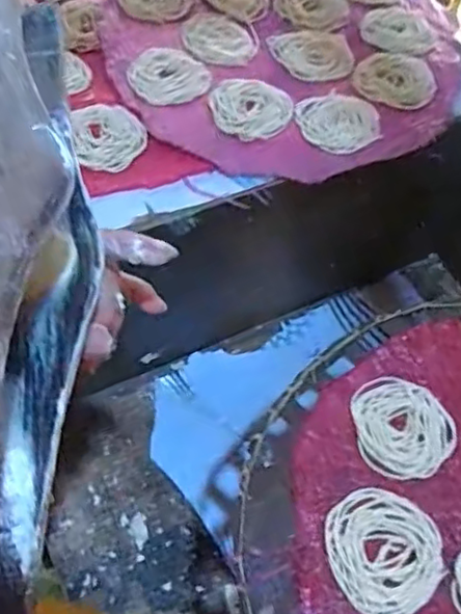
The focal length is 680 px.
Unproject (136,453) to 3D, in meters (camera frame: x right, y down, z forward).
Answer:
(-0.094, 0.146, 0.671)

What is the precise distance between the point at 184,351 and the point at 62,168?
51.1cm

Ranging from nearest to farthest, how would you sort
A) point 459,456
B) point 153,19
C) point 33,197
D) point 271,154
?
point 33,197
point 459,456
point 271,154
point 153,19

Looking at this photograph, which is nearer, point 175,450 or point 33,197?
point 33,197

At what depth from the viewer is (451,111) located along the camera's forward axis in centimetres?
62.5

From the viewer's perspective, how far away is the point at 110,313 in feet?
1.09

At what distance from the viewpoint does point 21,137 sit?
0.770 feet

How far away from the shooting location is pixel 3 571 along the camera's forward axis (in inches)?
9.41

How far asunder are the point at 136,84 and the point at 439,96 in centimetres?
27.8

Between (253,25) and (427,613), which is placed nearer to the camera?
(427,613)

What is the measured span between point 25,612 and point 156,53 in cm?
50.0

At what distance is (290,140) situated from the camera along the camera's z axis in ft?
1.91

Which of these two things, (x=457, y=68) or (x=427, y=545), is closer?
(x=427, y=545)

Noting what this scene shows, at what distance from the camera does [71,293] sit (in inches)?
11.40

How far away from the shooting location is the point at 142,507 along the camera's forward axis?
2.106 ft

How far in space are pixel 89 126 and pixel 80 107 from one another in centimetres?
2.8

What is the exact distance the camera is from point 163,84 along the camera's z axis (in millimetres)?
589

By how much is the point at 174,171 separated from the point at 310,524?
29.3 cm

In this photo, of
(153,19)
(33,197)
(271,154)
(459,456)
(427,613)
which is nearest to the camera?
(33,197)

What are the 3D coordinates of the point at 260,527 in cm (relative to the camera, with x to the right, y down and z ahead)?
(1.9, 14.2, 43.7)

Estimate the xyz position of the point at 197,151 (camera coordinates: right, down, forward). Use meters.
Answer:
(-0.027, -0.130, 0.564)

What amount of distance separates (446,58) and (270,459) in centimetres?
43.5

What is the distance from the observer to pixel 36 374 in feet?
0.90
